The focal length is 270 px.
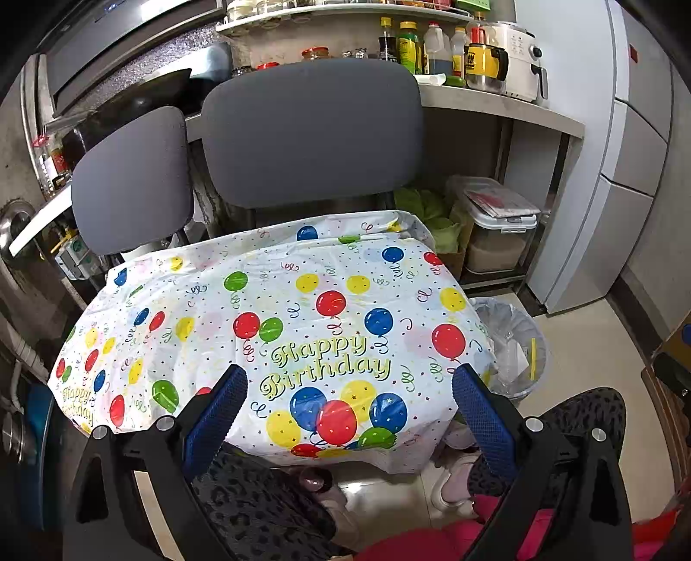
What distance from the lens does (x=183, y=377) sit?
294 mm

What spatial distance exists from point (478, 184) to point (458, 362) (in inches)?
34.23

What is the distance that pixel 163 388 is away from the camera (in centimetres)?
28.0

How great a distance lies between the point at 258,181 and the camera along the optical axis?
1.420 ft

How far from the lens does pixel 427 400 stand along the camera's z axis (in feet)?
0.877

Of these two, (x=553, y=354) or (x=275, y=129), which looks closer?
(x=275, y=129)

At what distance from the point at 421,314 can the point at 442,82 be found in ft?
1.777

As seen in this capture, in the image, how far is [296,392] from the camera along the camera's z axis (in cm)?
28.5

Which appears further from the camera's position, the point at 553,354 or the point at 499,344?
the point at 553,354

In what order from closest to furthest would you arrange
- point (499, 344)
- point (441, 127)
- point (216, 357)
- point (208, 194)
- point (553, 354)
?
point (216, 357), point (499, 344), point (553, 354), point (441, 127), point (208, 194)

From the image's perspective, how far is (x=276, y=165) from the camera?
0.419m

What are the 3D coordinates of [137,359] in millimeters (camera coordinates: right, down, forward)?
(-329, 101, 312)

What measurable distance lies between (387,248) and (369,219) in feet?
0.263

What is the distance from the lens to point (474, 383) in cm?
9.3

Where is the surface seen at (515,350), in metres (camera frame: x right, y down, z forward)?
(0.411, 0.137, 0.553)

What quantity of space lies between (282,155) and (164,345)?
14.46 inches

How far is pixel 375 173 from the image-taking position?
0.443 m
